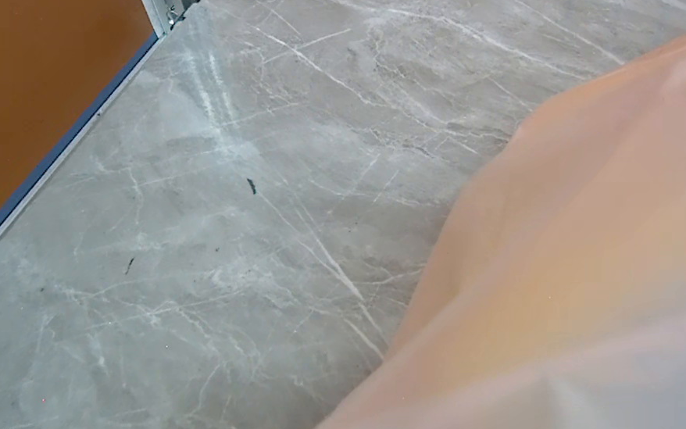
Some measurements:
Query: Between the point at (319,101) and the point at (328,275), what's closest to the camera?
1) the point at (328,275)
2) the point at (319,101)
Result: 1
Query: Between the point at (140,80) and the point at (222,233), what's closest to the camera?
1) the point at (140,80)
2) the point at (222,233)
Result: 2
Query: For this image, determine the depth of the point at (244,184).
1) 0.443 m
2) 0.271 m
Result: 2
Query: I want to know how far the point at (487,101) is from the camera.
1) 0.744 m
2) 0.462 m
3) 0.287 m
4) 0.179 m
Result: 3
